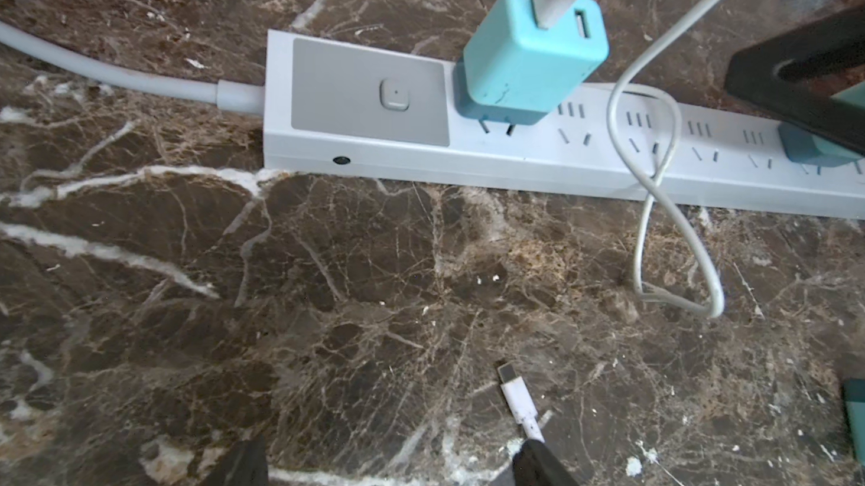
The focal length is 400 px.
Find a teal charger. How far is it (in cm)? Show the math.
Position in the image: (523, 67)
Endpoints: (480, 25), (574, 88)
Span in pixels = sqrt((574 - 480)^2 + (88 - 25)^2) = 113 px
Real span ≈ 4.2 cm
Depth = focal length * real span / span in pixels = 400 * 4.2 / 113 = 14.9 cm
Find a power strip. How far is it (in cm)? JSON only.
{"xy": [330, 130], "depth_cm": 15.2}
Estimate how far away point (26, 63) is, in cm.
15.8
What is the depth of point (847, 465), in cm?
22.5
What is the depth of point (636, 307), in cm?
21.1
